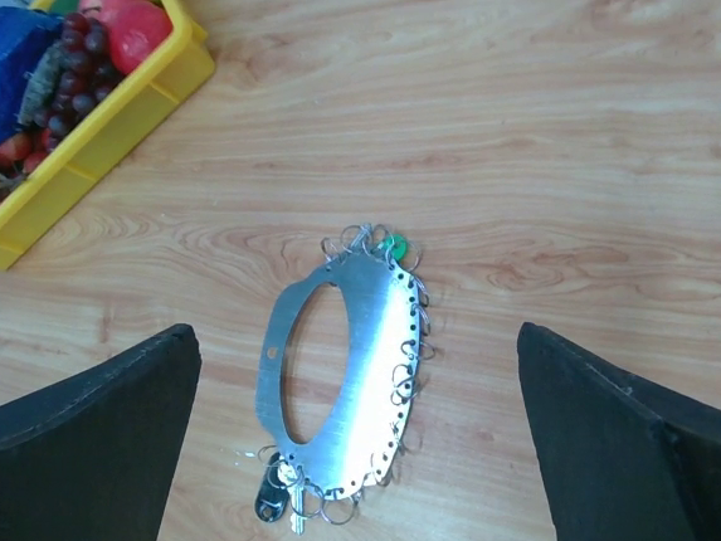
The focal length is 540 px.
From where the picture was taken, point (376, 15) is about 0.452 m away.
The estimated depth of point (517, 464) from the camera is 0.310 m.
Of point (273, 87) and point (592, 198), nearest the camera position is point (592, 198).
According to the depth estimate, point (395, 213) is 0.392 m from the camera.
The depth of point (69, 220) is 0.575 m.
